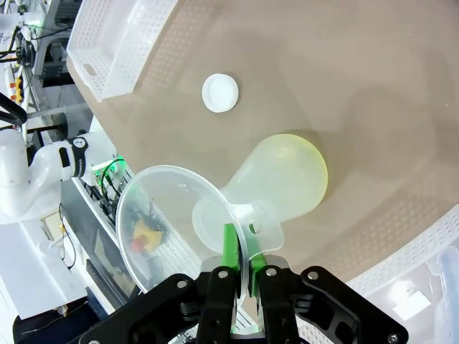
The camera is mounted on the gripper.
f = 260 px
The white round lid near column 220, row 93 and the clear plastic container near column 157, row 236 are 0.233 metres apart.
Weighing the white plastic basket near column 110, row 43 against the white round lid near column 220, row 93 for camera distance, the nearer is the white round lid.
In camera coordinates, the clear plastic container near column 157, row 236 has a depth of 0.175 metres.
